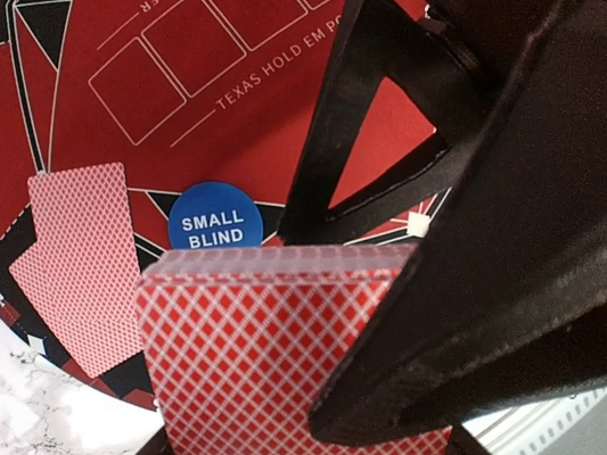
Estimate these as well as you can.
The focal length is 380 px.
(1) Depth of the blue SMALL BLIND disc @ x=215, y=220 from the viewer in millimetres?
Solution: 188 millimetres.
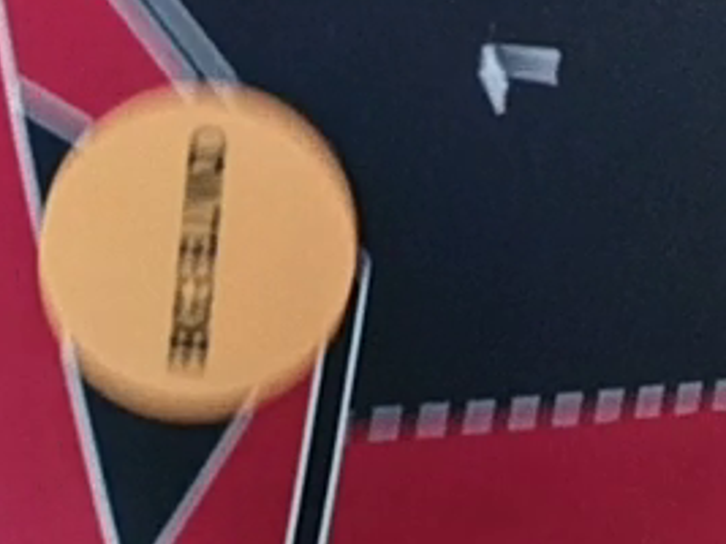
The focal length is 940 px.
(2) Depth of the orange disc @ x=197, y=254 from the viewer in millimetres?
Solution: 142 millimetres.
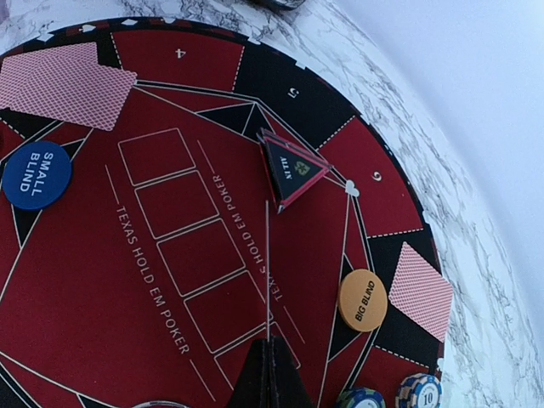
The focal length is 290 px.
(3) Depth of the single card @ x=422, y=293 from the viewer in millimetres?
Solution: 237 millimetres.
